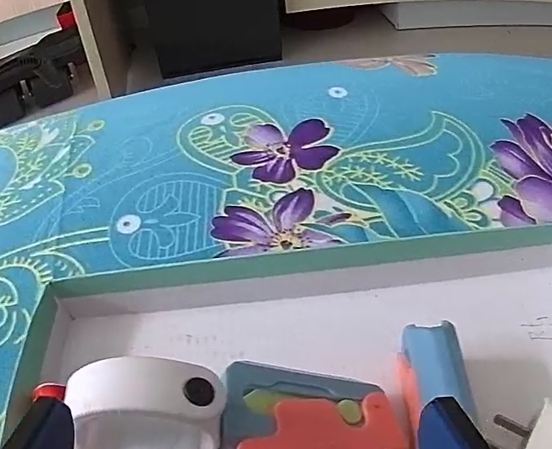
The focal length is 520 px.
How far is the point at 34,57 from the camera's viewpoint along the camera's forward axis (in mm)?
961

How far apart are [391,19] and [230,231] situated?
1342mm

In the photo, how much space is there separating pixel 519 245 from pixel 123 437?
20.3 cm

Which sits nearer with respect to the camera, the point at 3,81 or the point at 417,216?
the point at 417,216

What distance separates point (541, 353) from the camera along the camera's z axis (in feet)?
0.707

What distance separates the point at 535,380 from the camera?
0.207 m

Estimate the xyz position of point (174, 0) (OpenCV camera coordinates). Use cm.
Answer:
(-23.6, -54.4, 114.4)

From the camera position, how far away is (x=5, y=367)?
237 millimetres

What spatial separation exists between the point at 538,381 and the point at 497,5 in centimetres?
147.1

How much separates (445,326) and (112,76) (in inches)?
39.96

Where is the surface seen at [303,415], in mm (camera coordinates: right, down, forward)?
(10, 66, 171)

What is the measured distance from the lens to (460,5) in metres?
1.346

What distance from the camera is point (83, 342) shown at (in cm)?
24.3

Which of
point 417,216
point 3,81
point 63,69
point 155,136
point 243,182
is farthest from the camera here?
point 63,69

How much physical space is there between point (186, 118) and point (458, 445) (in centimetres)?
31.0

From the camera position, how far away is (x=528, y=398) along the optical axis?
0.660 ft

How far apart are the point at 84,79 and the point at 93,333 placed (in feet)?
3.878

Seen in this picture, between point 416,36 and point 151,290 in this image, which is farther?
point 416,36

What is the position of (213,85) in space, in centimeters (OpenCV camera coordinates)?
(-4.7, -10.9, 38.9)

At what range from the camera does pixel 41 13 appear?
53.30 inches

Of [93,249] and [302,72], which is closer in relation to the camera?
[93,249]

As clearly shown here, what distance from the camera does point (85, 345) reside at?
24.1 centimetres

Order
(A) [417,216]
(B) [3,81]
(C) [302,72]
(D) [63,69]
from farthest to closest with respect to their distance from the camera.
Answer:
(D) [63,69] > (B) [3,81] > (C) [302,72] > (A) [417,216]
